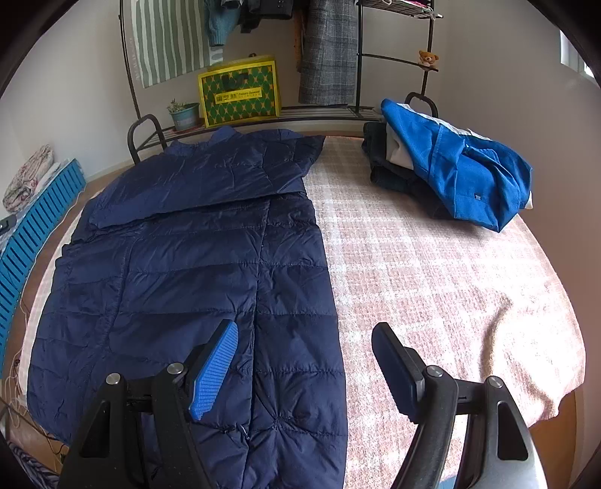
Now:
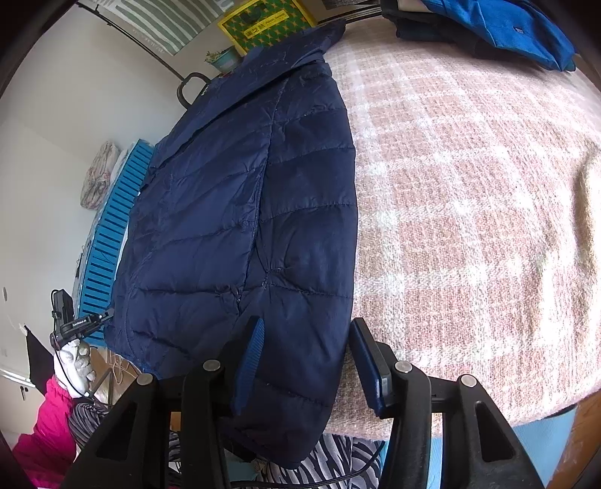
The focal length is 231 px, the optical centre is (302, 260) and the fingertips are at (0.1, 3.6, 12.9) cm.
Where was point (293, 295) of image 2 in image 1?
[303, 436]
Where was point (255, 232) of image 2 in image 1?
[252, 380]
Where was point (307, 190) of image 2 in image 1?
[306, 356]
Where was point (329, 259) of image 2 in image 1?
[332, 414]
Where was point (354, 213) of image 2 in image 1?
[344, 378]
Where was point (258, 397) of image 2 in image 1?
out of view
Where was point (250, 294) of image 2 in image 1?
[261, 434]
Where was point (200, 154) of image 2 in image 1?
[168, 255]
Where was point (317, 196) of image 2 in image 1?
[316, 363]
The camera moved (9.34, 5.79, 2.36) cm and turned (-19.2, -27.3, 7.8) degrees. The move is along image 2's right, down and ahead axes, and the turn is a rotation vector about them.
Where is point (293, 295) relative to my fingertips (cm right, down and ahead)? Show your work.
Match in image 1: (303, 436)
Lens distortion: large, but it mostly cancels out here
Corrected for the turn = (303, 436) rotated by (19.2, 27.3, -7.8) degrees = (431, 341)
Parallax in x = 431 - 293 = 138 px
Pixels from centre = 431 - 302 = 129 px
Depth = (focal length * move right - pixels from centre * move ahead) / parallax = (231 * 9.34 - 129 * 2.36) / 138 = (2157.54 - 304.44) / 138 = 1853.1 / 138 = 13.4 cm
Right of the camera = (x - centre x) * depth / focal length = (293 - 302) * 13.4 / 231 = -0.5 cm
Down from the camera = (y - centre y) * depth / focal length = (295 - 260) * 13.4 / 231 = 2.0 cm
Offset = (right, down, depth) - fingertips = (-0.5, 2.0, 13.4) - (0.1, 3.6, 12.9) = (-0.6, -1.6, 0.5) cm
Between the fingers? maybe
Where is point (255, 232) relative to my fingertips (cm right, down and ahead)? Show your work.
Match in image 1: (252, 380)
Lens distortion: large, but it mostly cancels out here
Corrected for the turn = (252, 380) rotated by (19.2, 27.3, -7.8) degrees = (375, 292)
Parallax in x = 375 - 255 = 120 px
Pixels from centre = 375 - 302 = 73 px
Depth = (focal length * move right - pixels from centre * move ahead) / parallax = (231 * 9.34 - 73 * 2.36) / 120 = (2157.54 - 172.28) / 120 = 1985.26 / 120 = 16.5 cm
Right of the camera = (x - centre x) * depth / focal length = (255 - 302) * 16.5 / 231 = -3.4 cm
Down from the camera = (y - centre y) * depth / focal length = (232 - 260) * 16.5 / 231 = -2.0 cm
Offset = (right, down, depth) - fingertips = (-3.4, -2.0, 16.5) - (0.1, 3.6, 12.9) = (-3.5, -5.6, 3.6) cm
Between the fingers? no
